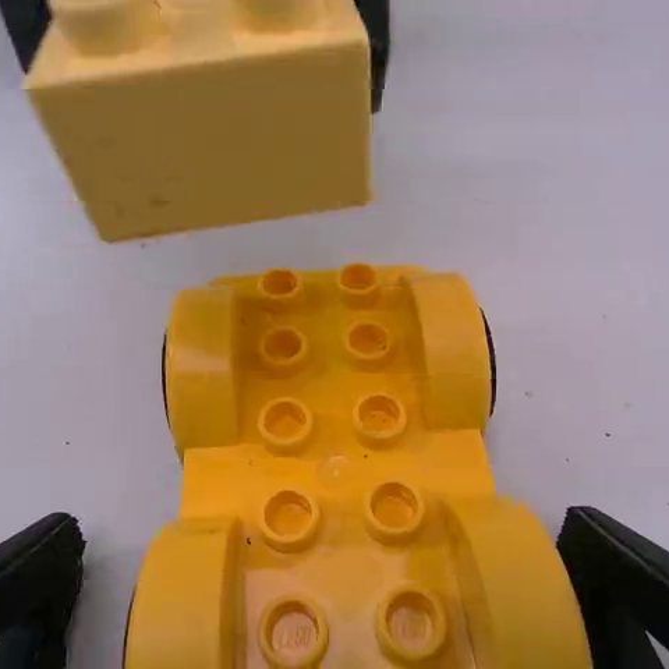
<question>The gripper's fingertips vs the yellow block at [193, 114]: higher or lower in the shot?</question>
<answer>lower</answer>
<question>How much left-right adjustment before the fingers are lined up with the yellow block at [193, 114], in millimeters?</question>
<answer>left 13 millimeters</answer>
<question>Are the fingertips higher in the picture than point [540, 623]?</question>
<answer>yes</answer>
